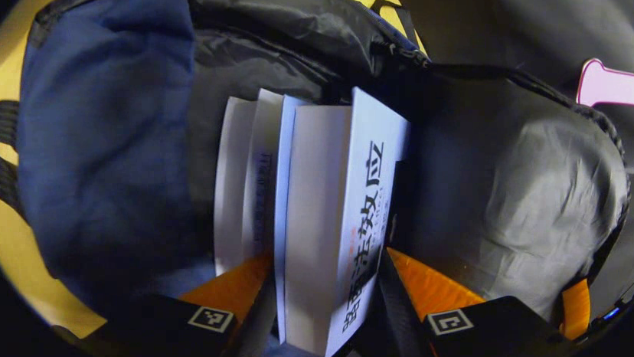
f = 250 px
1. Let me know the depth of the spot at pixel column 423, row 5. [inches]
11.6 in
2. 1.6 in: is the white book at column 338, row 221 farther than that from the camera? (yes/no)
yes
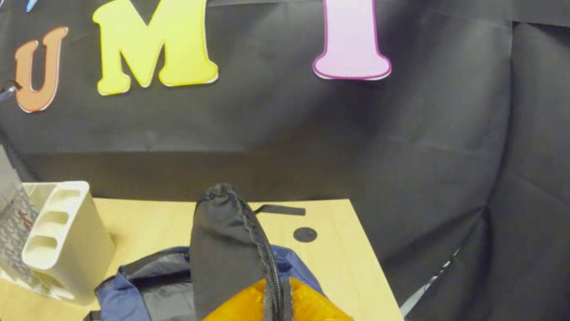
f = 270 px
3. Let me know the depth of the schoolbag at column 142, row 308. [inches]
13.3 in
4. 30 in: is the bookshelf at column 66, row 236 farther than that from the camera? (yes/no)
no
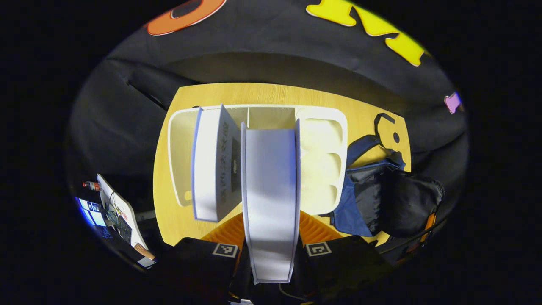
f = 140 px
5. Let me know the depth of the white-edged book at column 271, row 203. [inches]
3.6 in
6. 4 in: is the white bookshelf at column 321, row 165 farther than that from the camera? (yes/no)
yes
